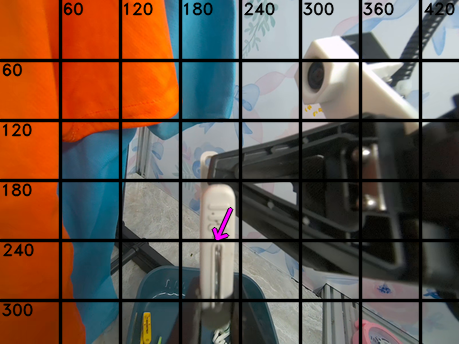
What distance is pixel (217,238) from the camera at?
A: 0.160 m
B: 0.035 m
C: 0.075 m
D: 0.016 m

C: 0.075 m

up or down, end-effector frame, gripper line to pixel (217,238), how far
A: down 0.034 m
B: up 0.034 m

B: up 0.034 m

